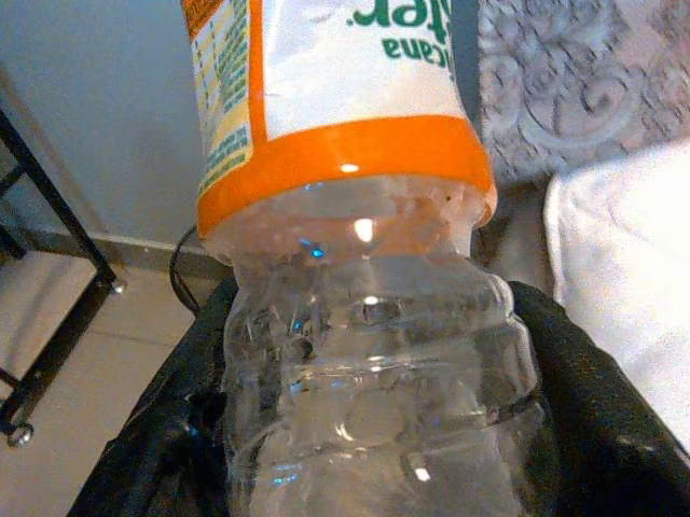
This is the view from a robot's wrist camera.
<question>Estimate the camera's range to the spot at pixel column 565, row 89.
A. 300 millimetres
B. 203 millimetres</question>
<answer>A</answer>
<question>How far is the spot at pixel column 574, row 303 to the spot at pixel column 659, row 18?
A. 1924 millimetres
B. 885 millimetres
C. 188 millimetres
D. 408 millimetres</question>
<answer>C</answer>
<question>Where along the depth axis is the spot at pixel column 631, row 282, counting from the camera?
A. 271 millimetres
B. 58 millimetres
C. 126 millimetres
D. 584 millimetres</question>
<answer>A</answer>
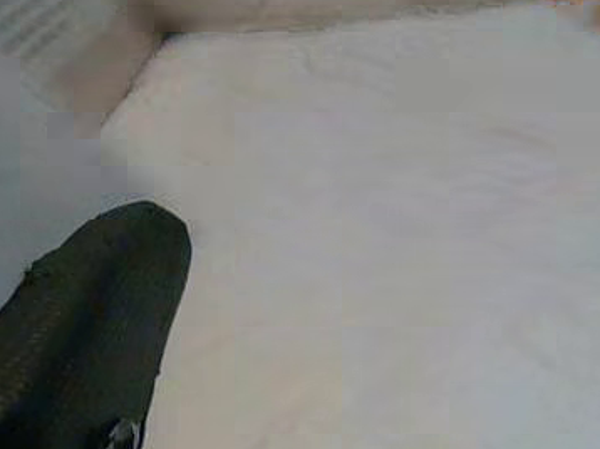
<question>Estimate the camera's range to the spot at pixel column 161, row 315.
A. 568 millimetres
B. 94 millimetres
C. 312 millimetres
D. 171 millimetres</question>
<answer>B</answer>
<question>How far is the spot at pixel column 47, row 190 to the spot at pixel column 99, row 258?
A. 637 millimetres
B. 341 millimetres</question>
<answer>B</answer>
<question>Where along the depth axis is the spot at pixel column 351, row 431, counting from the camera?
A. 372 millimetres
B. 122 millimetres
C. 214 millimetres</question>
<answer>A</answer>
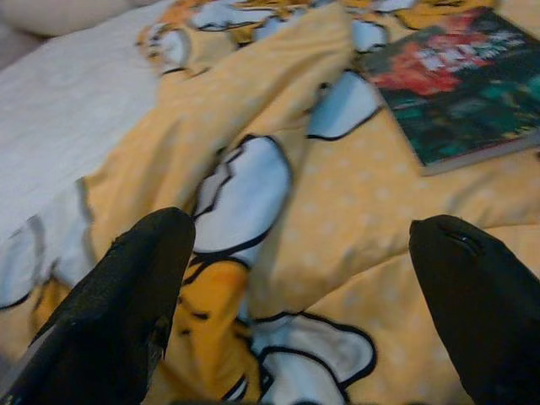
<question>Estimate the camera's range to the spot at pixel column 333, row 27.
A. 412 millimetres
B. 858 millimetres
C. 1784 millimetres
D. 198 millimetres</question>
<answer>A</answer>
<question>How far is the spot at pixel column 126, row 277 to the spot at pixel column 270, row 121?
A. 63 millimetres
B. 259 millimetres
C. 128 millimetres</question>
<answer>B</answer>
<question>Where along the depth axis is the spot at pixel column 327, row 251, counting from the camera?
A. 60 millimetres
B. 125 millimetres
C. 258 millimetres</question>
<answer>C</answer>
